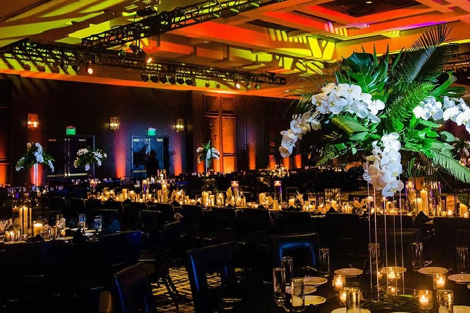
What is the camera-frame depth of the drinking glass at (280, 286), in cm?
247.7
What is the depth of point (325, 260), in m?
3.008
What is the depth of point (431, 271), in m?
2.955
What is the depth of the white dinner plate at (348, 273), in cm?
303.9
